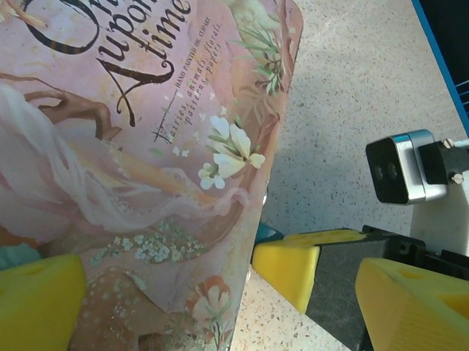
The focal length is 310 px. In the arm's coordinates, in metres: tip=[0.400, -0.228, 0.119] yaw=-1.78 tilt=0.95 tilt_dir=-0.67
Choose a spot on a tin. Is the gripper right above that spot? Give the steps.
Tin: at (119, 129)
Spot straight below the gripper: (176, 272)
Gap right in the image: about -0.029 m
Gap up in the image: about 0.051 m
Image right, in the arm's axes = (cos(yaw), sin(yaw)) = (cos(-1.78), sin(-1.78)) = (-0.208, -0.978)
Image up, in the arm's axes = (-sin(yaw), cos(yaw)) = (0.978, -0.208)
Move = gap right * image right + gap up * image up = -0.029 * (-0.208, -0.978) + 0.051 * (0.978, -0.208) = (0.056, 0.018) m
Goal = tip + move = (0.400, -0.228) + (0.056, 0.018) = (0.456, -0.210) m
Length of the move = sqrt(0.056^2 + 0.018^2) = 0.059 m
Lined up (within 0.02 m)? 0.059 >= 0.02, so no
